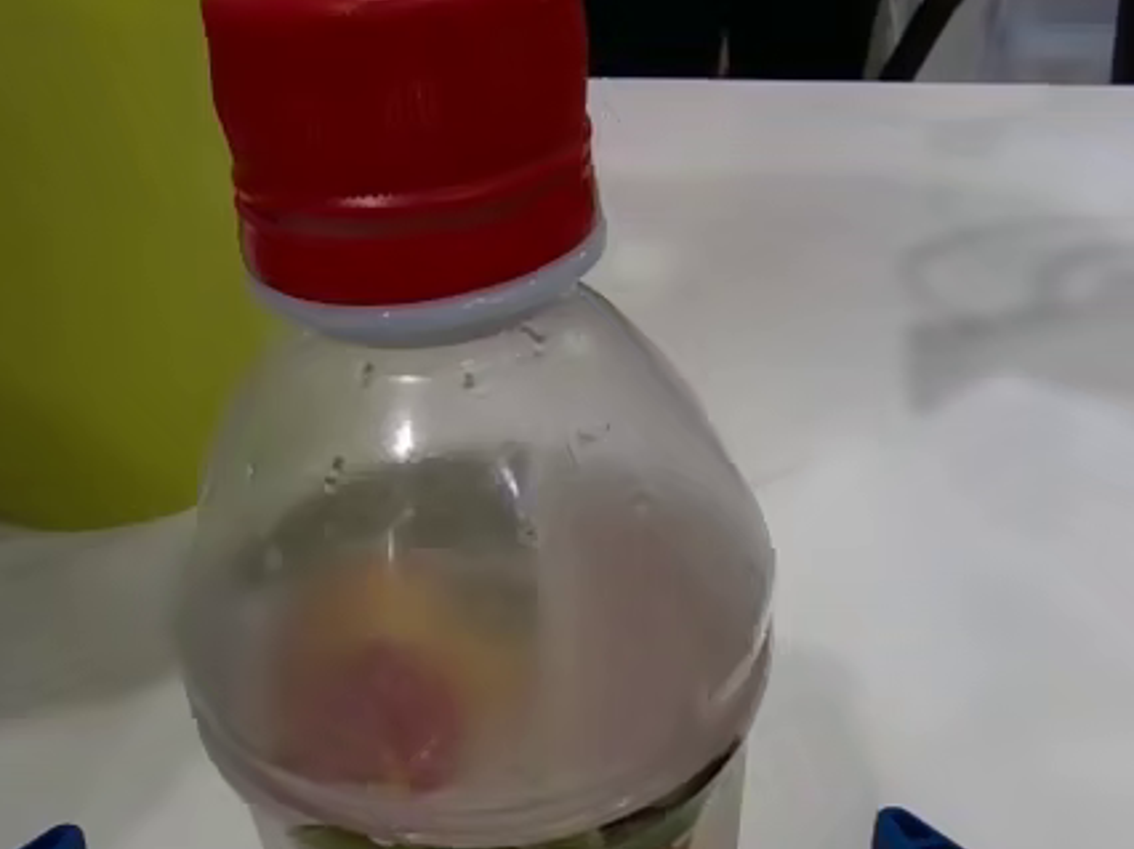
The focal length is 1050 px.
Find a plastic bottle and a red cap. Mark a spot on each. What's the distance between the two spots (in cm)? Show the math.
Plastic bottle: at (488, 650), depth ≈ 9.5 cm
Red cap: at (435, 113), depth ≈ 7.7 cm
Gap in the image plane ≈ 4.2 cm
Depth gap = 9.5 - 7.7 = 1.8 cm
Distance = √(gap in the image plane² + depth gap²) = √(4.2² + 1.8²) = 4.6 cm
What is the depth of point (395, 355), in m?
0.09
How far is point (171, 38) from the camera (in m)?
0.30
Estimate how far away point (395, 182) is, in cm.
8.0
